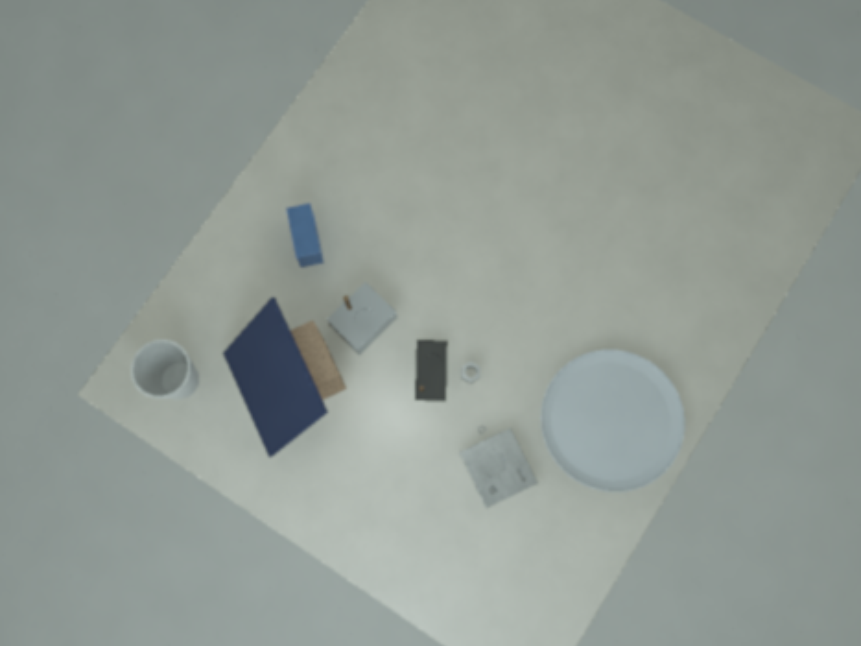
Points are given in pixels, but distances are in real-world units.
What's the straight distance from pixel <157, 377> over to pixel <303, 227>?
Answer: 11.3 in.
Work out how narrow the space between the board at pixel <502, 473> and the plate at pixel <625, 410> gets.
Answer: 1.3 in.
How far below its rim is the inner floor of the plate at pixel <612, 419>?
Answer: 0.4 in.
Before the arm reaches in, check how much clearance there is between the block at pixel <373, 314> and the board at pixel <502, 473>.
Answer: 7.6 in.
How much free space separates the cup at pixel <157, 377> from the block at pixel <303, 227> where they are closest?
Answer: 7.7 in.
